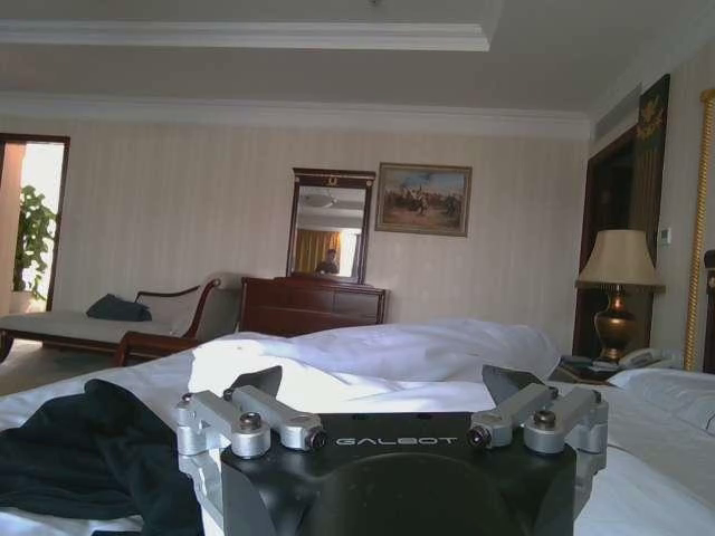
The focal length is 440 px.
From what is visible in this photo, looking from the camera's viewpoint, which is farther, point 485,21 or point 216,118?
point 216,118

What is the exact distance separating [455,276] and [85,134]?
359.5 cm

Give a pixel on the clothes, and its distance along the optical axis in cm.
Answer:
(79, 462), 55.4 cm

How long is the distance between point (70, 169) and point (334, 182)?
8.168ft

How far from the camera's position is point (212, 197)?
3.917 meters

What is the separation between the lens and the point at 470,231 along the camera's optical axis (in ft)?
11.809

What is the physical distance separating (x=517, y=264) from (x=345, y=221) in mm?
1445

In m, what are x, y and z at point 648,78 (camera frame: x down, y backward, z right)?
(-1.144, -2.590, 1.731)

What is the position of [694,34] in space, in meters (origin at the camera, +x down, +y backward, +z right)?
(-1.175, -2.170, 1.672)

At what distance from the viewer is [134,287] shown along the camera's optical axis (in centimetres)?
397.6

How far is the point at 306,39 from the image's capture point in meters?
2.854

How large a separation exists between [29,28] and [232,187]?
5.679ft

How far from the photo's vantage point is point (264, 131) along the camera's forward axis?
12.712 feet

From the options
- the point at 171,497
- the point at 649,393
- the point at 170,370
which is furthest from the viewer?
the point at 649,393

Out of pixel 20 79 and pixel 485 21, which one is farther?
pixel 20 79

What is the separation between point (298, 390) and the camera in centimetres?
44.9

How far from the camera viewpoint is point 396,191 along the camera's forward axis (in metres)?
3.689

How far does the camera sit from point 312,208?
148.06 inches
